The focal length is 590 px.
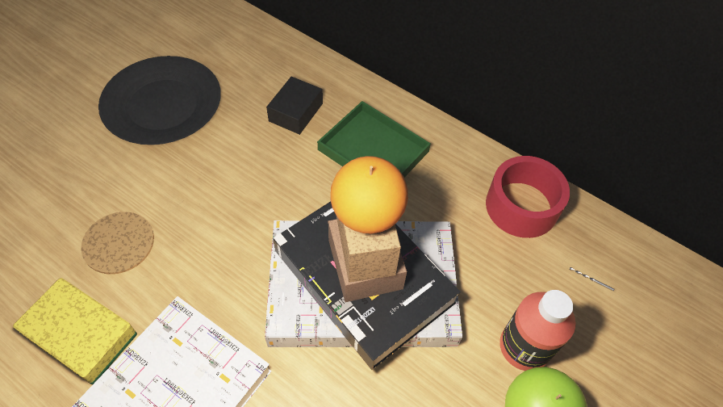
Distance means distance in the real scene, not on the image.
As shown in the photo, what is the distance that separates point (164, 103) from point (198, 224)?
0.705ft

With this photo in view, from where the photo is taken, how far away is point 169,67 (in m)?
0.888

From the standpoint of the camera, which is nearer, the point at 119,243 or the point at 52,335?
the point at 52,335

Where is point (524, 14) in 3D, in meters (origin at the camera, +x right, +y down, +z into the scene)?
(0.286, -0.333, 1.045)

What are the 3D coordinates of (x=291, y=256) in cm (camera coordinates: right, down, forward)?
(-7.8, 5.9, 66.5)

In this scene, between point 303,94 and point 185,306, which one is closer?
point 185,306

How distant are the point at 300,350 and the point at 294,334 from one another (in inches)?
1.31

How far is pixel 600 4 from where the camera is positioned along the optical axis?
94.4cm

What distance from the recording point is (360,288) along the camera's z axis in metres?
0.616

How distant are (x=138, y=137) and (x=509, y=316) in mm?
540

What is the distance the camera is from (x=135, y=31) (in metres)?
0.945

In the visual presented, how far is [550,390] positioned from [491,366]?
0.313ft

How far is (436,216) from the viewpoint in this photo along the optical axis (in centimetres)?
77.5

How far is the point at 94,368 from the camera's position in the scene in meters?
0.628

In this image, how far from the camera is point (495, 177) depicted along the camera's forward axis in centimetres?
75.2

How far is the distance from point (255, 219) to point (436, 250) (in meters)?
0.235

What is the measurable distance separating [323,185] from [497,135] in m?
0.625

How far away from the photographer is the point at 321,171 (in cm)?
80.8

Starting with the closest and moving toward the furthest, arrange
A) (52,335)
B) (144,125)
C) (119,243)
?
1. (52,335)
2. (119,243)
3. (144,125)

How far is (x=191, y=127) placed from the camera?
0.824m

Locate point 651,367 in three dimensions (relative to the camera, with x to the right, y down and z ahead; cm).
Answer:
(32.9, 18.5, 67.4)

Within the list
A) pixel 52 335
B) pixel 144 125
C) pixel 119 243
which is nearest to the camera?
pixel 52 335
